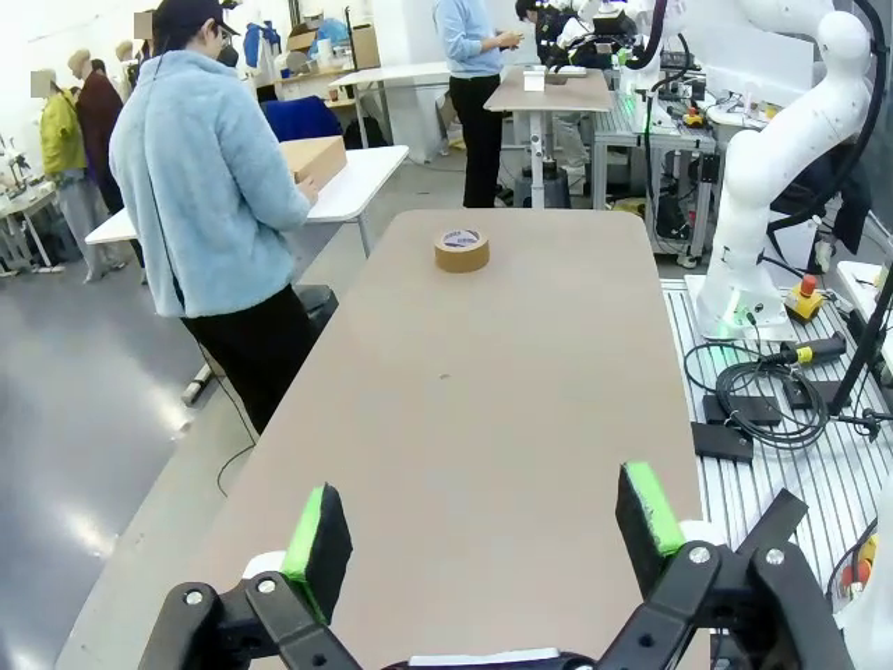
Tell me if the tape roll would slide into a 8 centimeters opening without touching the sides. No
What distance separates the tan table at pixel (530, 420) from the tape roll at pixel (461, 250)? 41.2 centimeters
As seen in the photo, which lies farther from the camera: the tan table or the tape roll? The tape roll
